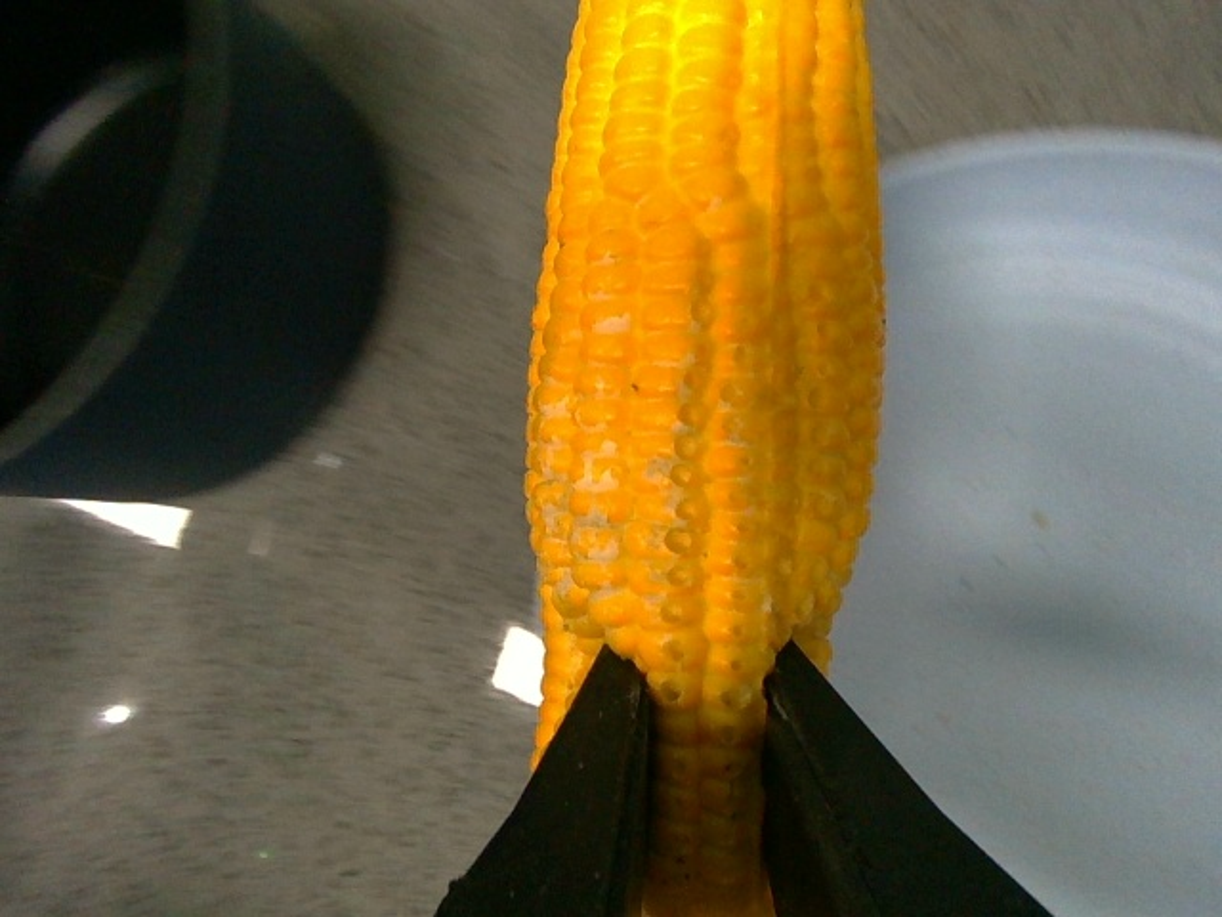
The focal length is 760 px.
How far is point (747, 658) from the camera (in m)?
0.08
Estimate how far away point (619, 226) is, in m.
0.09
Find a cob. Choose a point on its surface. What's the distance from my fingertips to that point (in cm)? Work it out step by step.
Where the fingertips would meet: at (671, 638), depth ≈ 10.0 cm
Cob: at (707, 348), depth ≈ 8.5 cm
Forward = object depth − fingertip depth = 8.5 − 10.0 = -1.5 cm
Right of the fingertips ≈ 0.3 cm
Down from the fingertips ≈ -3.6 cm
Straight-line distance = √(forward² + right² + down²) = √((-1.5)² + 0.3² + (-3.6)²) = 3.9 cm
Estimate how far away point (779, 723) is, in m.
0.08
